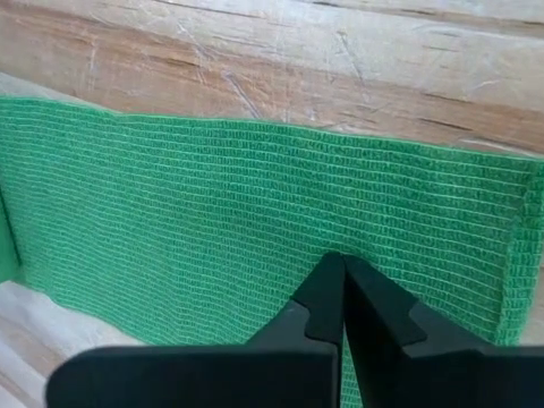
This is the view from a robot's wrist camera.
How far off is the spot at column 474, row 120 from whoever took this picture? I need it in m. 0.075 metres
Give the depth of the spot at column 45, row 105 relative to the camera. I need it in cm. 14.1 centimetres
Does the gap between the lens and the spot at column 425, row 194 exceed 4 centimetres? Yes
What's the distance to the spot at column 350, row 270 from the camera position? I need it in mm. 91 millimetres
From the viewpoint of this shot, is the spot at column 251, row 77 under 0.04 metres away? No
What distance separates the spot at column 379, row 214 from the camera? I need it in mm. 91 millimetres
